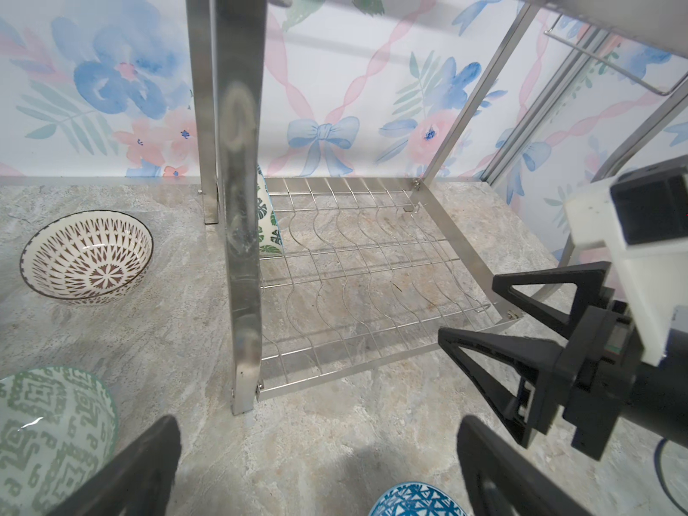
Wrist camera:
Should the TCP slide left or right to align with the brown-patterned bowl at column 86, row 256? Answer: Left
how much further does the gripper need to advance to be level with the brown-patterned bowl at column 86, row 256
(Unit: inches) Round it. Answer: 10 inches
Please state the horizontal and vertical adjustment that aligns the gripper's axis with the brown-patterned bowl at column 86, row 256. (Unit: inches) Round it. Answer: Left: 11 inches, down: 2 inches
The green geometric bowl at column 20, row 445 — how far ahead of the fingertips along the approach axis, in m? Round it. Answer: 0.09 metres
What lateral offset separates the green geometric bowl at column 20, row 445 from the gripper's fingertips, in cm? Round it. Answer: Left: 25 centimetres
